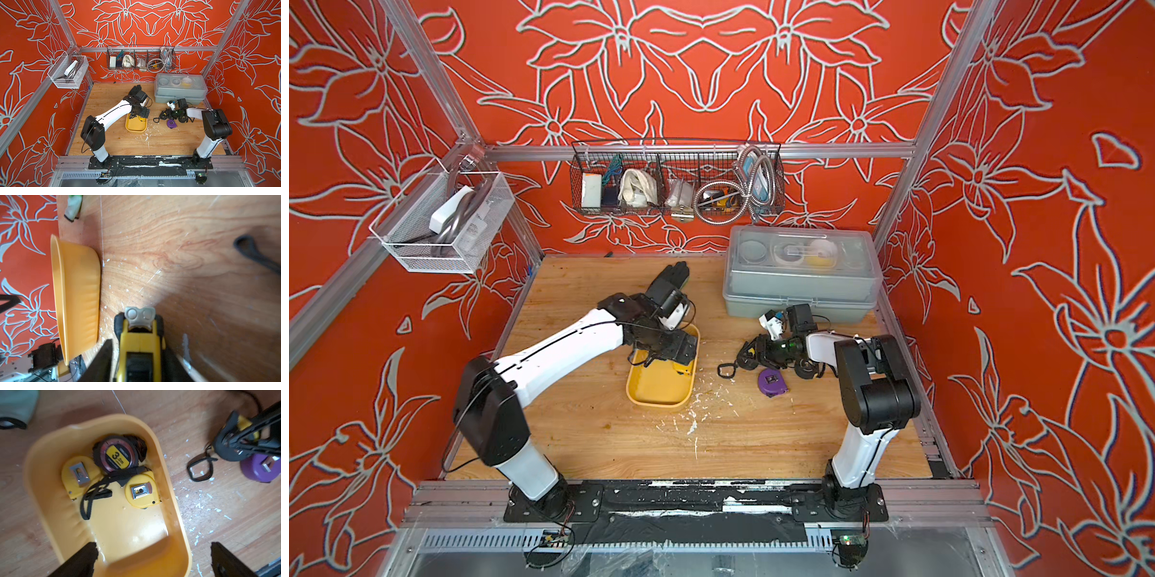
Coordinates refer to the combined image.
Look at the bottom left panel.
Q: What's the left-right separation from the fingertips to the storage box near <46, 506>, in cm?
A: 13.3 to the left
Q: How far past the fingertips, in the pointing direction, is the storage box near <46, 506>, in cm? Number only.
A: 5.7
